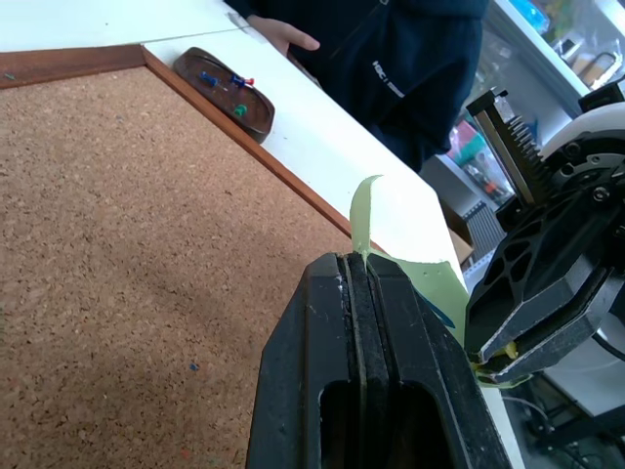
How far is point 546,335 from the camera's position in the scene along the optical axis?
9.4 cm

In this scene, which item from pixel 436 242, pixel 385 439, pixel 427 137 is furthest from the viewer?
pixel 427 137

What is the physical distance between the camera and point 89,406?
10.7cm

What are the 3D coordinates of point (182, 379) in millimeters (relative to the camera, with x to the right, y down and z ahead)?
(-44, 49, 131)

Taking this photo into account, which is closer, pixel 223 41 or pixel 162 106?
pixel 162 106

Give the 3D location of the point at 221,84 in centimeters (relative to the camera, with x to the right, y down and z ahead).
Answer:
(-7.6, -12.9, 32.2)

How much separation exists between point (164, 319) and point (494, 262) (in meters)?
0.115

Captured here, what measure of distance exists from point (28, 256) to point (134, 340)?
43 mm

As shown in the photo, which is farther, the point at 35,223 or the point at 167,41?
the point at 167,41

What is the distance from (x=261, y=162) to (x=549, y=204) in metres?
0.194

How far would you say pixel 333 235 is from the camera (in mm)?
281

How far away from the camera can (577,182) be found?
0.135 meters

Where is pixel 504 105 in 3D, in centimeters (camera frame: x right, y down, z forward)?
(6.9, -4.8, 13.7)

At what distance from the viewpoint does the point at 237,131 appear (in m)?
0.282

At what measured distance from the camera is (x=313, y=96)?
1.907 feet

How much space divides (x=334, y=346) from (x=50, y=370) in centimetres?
9.2

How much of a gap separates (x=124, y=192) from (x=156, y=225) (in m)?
0.020

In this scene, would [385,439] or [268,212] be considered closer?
[385,439]

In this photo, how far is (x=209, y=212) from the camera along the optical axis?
0.200 meters

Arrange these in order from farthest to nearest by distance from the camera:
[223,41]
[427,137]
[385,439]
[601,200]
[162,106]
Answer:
[427,137] → [223,41] → [162,106] → [601,200] → [385,439]

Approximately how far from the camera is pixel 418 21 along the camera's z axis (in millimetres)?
706

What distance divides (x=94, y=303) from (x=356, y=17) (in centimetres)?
72.9

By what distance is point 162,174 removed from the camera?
195 millimetres
